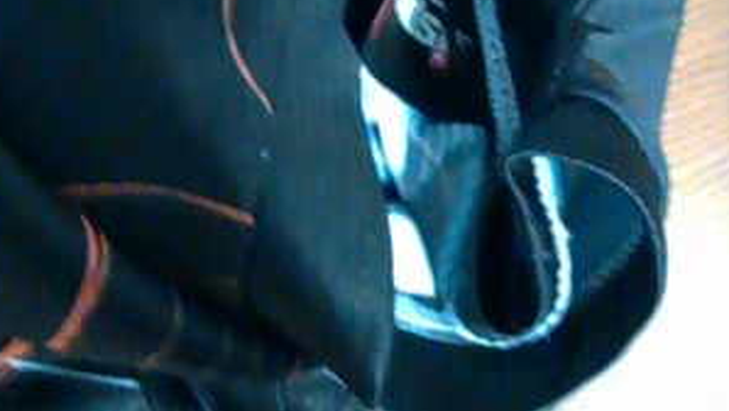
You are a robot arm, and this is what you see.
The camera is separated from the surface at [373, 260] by 120 mm.
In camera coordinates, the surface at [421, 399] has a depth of 120 mm.
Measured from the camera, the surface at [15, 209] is 112 mm away.
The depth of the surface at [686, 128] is 246 mm.
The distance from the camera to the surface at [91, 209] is 122 mm.
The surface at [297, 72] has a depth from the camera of 123 mm.
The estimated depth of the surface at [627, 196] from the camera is 112 mm.
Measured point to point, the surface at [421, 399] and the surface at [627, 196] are 43 mm apart.
